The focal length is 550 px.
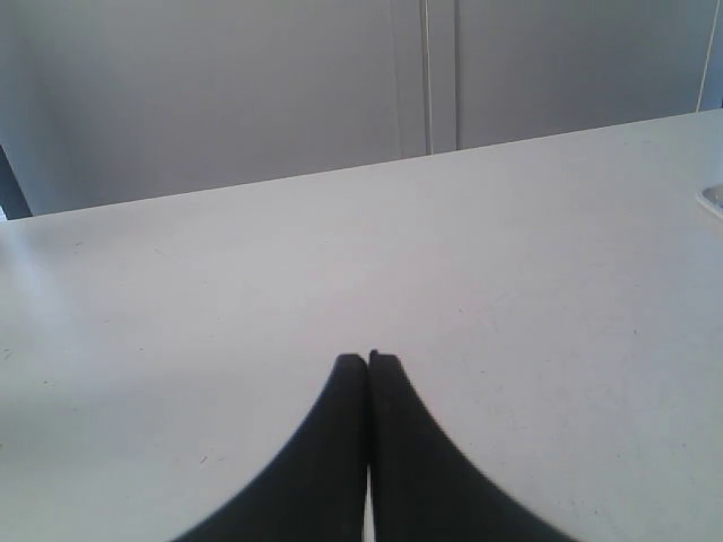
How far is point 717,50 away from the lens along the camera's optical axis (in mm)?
1011

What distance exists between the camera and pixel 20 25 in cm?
89.1

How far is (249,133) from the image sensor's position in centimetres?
100.6

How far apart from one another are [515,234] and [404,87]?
54.3cm

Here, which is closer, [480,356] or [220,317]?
[480,356]

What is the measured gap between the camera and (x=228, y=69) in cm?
95.3

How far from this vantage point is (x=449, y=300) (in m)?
0.444

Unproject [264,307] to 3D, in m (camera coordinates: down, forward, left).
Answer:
(0.051, 0.460, 0.078)

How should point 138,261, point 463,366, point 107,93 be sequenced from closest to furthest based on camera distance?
point 463,366
point 138,261
point 107,93

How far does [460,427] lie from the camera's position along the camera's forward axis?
0.328 metres

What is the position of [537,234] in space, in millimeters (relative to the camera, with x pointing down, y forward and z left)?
(-11, 527, -168)

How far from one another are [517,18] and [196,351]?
2.688 ft

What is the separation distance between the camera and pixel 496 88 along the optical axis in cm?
100.9

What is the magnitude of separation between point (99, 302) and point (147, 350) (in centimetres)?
10.4

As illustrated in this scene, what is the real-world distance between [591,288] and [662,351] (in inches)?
3.18

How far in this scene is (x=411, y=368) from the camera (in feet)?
1.236

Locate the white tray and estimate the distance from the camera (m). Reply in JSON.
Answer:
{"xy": [712, 201], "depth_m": 0.530}

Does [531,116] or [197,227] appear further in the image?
[531,116]
